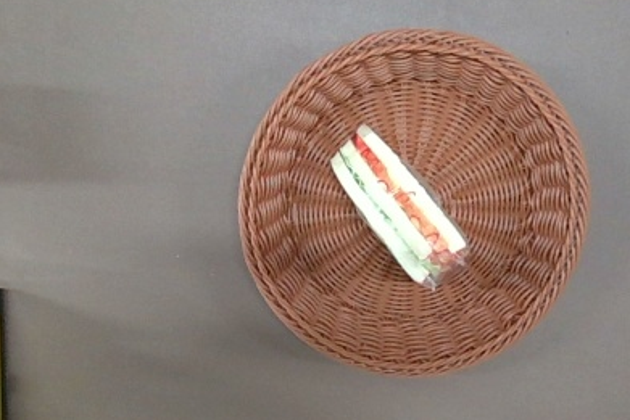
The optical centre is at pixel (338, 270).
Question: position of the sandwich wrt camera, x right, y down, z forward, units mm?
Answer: (47, -51, 487)

